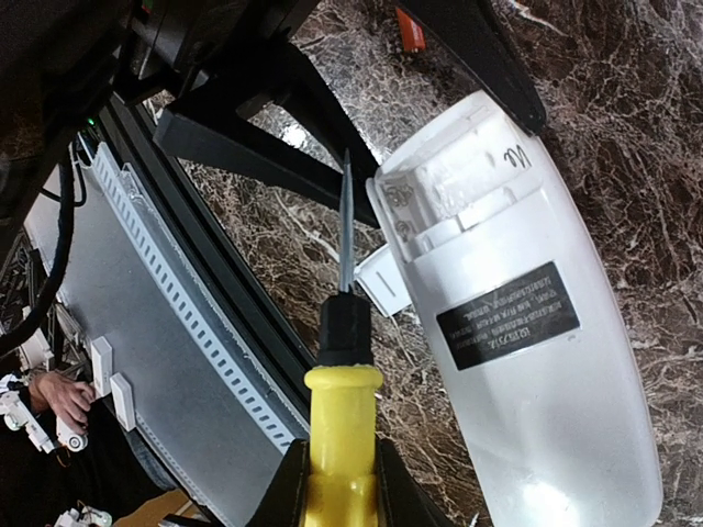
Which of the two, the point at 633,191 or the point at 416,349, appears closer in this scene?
the point at 633,191

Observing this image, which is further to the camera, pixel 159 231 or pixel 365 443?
pixel 159 231

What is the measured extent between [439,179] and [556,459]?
0.09 metres

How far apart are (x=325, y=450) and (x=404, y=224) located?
68 mm

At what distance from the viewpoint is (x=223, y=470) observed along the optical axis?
437 millimetres

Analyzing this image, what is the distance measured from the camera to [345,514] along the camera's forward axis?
0.07 metres

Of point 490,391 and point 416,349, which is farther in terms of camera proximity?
point 416,349

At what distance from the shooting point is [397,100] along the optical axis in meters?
0.17

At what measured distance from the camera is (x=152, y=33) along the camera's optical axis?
2.86 inches

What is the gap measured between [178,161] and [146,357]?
278 mm

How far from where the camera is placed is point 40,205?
0.50 metres

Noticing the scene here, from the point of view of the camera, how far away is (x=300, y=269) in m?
0.25

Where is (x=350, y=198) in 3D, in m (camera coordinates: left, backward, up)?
(-0.003, -0.111, 0.020)

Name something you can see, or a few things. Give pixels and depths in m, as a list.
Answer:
- yellow-handled screwdriver (343,412): 0.079 m
- white slotted strip (187,318): 0.336 m

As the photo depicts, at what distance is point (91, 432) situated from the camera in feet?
2.29

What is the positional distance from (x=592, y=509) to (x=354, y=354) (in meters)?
0.08

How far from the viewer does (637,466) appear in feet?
0.21

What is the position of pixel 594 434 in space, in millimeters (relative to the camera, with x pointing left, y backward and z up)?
(-62, -71, -41)
